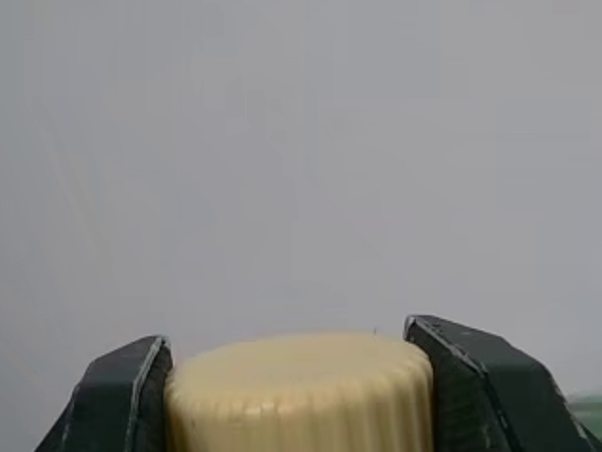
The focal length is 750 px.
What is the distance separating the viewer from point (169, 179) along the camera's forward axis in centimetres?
75.3

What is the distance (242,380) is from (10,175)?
2.674ft

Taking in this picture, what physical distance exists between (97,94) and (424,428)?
2.435 ft

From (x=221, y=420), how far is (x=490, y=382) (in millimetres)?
27

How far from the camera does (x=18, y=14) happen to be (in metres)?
0.798

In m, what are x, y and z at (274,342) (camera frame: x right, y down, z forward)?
(-0.003, 0.015, 0.096)

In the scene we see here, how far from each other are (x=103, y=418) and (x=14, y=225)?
820mm

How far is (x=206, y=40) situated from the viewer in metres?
0.741

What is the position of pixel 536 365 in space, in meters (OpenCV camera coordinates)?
(0.024, 0.014, 0.078)

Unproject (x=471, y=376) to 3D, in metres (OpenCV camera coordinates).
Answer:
(0.017, 0.015, 0.077)

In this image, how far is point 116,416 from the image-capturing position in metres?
0.071

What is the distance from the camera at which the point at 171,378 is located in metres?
0.085

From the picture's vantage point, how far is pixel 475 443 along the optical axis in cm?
7.4

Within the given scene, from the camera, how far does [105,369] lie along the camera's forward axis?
3.17 inches

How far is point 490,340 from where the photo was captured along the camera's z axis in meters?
0.086

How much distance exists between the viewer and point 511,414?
0.070 meters
